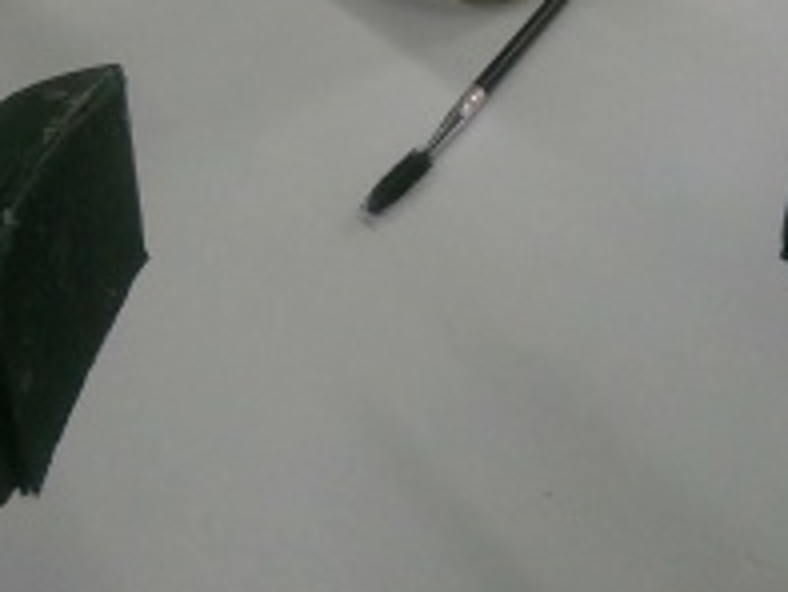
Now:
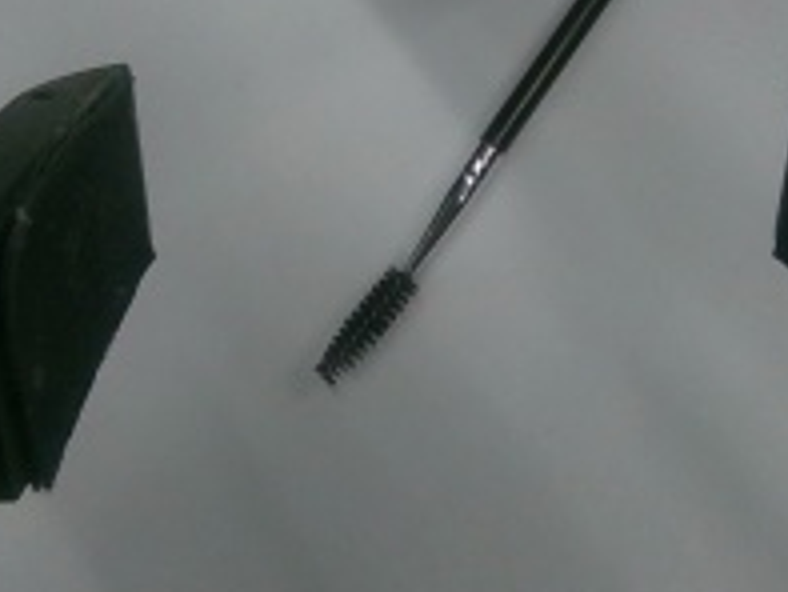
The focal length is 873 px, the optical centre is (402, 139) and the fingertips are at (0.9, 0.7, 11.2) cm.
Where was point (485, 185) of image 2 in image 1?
[474, 119]
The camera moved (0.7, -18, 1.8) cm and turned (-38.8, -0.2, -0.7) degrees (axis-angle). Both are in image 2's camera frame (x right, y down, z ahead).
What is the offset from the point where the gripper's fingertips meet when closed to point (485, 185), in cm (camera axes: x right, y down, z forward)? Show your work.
Same point in image 1: (474, 119)
Lens distortion: small
Corrected for the turn = (474, 119) rotated by (38.8, 0.2, 0.7) degrees = (505, -595)
Disparity in y = -595 - 185 = -780 px
Pixels from centre = -595 - 139 = -734 px
Depth = (focal length * move down - pixels from centre * move ahead) / disparity = (873 * (-18) - (-734) * 1.8) / (-780) = (-15714 - (-1321.2)) / (-780) = -14392.8 / (-780) = 18.5 cm
Right of the camera = (x - centre x) * depth / focal length = (485 - 402) * 18.5 / 873 = 1.8 cm
Down from the camera = (y - centre y) * depth / focal length = (185 - 139) * 18.5 / 873 = 1.0 cm
Offset = (right, down, depth) - fingertips = (1.8, 1.0, 18.5) - (0.9, 0.7, 11.2) = (0.9, 0.3, 7.3) cm
Is that point where the fingertips would close? no
